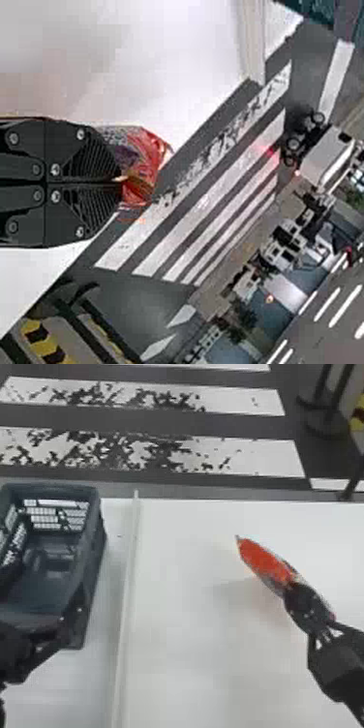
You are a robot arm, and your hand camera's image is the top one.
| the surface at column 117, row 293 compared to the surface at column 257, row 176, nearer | surface at column 117, row 293 |
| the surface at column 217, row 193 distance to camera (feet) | 11.3 |
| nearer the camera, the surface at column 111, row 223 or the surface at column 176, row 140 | surface at column 176, row 140 |
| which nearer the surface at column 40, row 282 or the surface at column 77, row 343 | surface at column 40, row 282 |
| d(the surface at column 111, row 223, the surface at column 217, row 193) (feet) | 4.8 |
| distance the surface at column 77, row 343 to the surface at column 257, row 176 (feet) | 9.1 |
